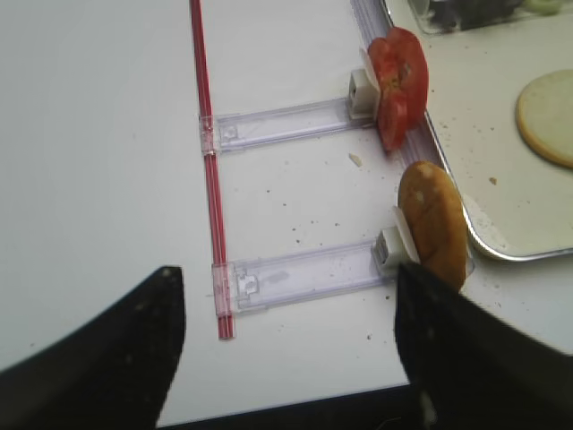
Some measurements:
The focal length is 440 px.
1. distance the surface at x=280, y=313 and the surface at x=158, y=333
approx. 22.7 cm
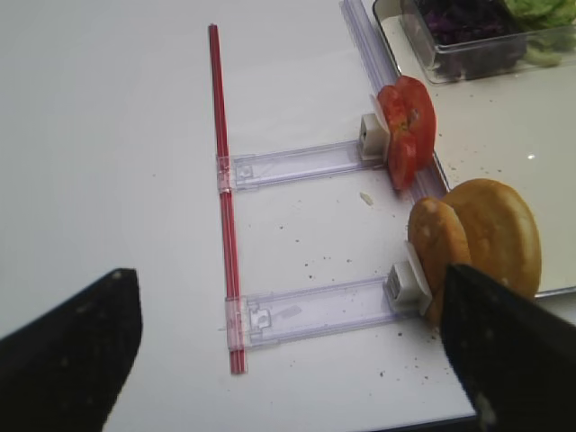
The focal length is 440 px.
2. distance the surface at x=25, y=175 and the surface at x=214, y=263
approx. 21.5 cm
